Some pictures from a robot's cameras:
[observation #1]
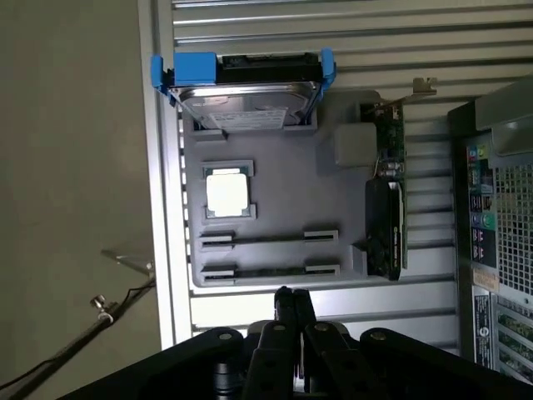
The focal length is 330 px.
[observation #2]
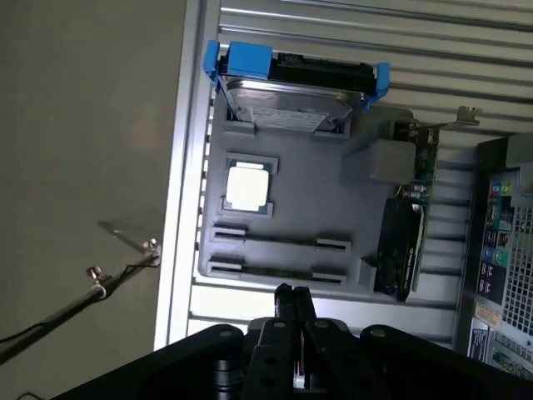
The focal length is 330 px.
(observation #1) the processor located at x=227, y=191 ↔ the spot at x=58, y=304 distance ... 123.8 centimeters.
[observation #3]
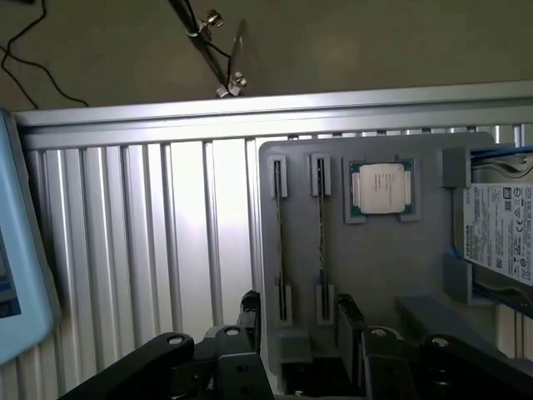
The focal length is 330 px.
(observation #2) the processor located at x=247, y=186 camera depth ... 34.2 centimeters.
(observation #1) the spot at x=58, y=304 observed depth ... 124.0 centimeters.
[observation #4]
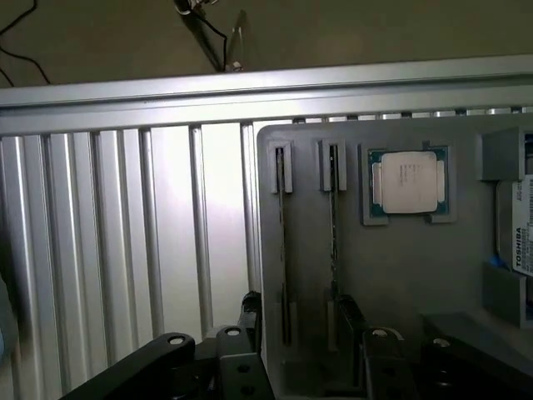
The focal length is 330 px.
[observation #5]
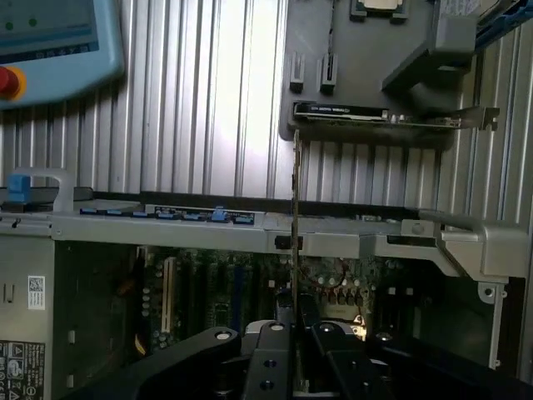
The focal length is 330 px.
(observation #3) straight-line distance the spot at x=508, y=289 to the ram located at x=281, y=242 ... 16.4 centimeters.
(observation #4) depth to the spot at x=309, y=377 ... 24.0 centimeters.
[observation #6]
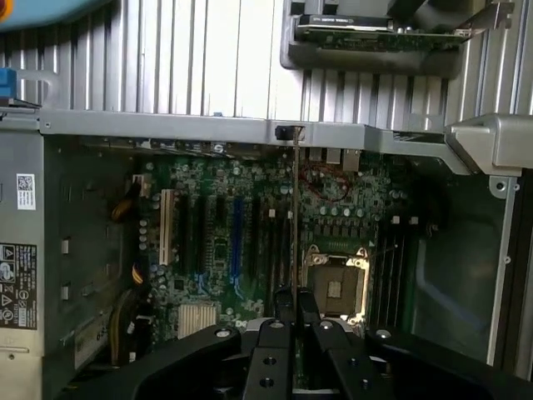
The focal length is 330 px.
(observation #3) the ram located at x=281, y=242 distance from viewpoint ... 28.2 centimeters.
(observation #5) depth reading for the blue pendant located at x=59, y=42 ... 36.2 centimeters.
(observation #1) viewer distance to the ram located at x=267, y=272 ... 35.6 centimeters.
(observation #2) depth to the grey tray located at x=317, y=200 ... 35.6 centimeters.
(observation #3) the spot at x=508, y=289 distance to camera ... 21.5 centimeters.
